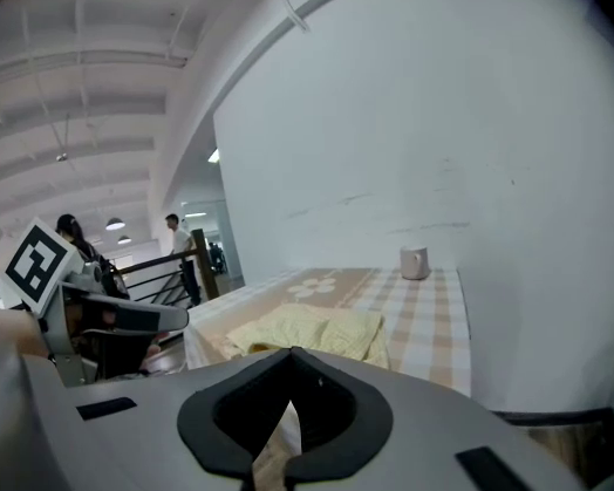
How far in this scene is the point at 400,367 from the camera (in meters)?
0.20

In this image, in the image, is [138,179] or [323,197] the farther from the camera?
[138,179]

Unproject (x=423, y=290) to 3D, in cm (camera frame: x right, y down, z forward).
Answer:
(30.4, 10.9, 41.2)

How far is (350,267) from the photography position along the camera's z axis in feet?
2.49

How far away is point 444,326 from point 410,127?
2.007ft

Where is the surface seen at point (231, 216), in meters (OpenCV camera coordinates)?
(-0.591, -0.240, 1.320)

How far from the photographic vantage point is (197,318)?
482mm

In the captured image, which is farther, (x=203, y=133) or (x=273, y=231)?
(x=203, y=133)

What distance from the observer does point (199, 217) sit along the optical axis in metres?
4.40

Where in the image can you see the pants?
[312, 328]

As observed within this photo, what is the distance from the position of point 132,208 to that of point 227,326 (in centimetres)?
592.6

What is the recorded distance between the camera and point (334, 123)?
2.228ft

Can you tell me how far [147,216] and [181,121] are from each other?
12.823 feet

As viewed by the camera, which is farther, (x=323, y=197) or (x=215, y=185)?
(x=215, y=185)

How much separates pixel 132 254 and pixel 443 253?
6388mm

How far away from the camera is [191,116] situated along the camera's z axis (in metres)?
1.44

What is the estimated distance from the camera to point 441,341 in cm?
22.3

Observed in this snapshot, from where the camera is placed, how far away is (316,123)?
0.73 m
